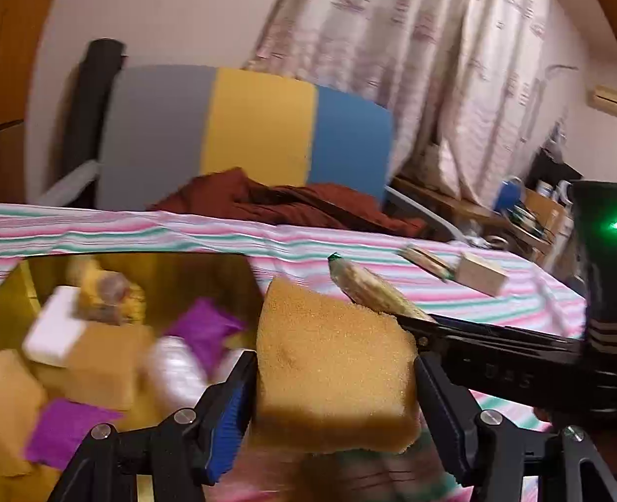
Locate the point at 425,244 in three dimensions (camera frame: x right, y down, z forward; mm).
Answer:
(268, -19, 665)

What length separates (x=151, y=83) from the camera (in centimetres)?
82.9

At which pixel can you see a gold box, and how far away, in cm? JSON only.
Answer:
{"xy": [156, 271], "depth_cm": 29.0}

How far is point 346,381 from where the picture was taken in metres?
0.088

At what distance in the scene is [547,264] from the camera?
76.91 inches

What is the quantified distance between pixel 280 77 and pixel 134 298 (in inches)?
40.75

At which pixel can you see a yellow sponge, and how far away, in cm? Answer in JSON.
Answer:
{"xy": [329, 370], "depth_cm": 9.0}

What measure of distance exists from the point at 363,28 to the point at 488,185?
1.225 m

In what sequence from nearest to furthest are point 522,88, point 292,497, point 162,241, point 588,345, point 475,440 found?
point 475,440 < point 588,345 < point 292,497 < point 162,241 < point 522,88

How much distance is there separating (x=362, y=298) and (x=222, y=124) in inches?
37.11

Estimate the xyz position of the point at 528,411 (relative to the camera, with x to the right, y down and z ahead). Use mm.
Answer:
(236, 170, 231)

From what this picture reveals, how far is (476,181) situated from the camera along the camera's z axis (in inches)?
63.95

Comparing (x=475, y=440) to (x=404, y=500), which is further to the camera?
(x=404, y=500)

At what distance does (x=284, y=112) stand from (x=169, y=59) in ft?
1.854

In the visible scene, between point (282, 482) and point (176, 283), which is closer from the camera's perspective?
point (282, 482)

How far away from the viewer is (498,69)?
1.281 meters

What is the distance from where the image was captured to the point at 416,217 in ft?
3.600

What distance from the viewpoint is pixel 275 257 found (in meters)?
0.433

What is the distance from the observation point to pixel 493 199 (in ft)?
5.930
